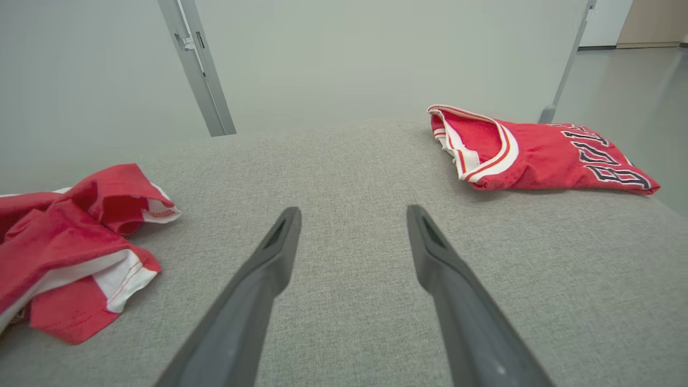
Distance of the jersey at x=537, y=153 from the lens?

10.6 inches.

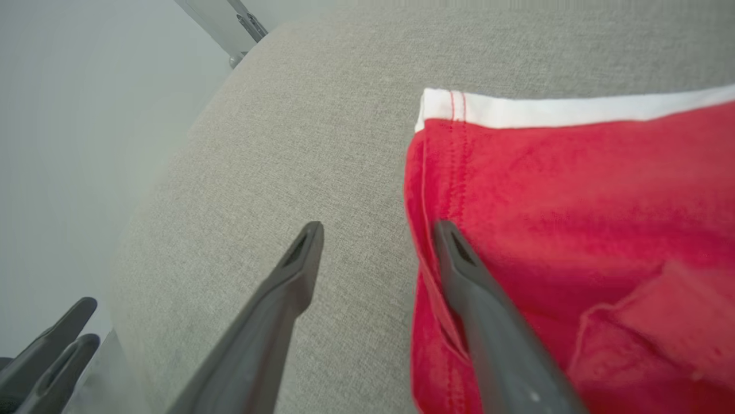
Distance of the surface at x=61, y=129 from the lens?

23.0 inches.

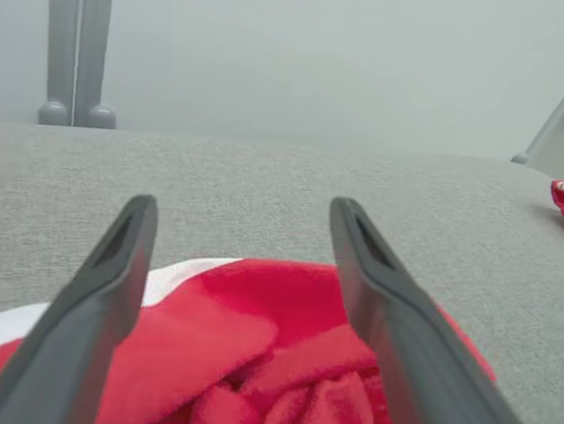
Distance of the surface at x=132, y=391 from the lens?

4.8 inches.

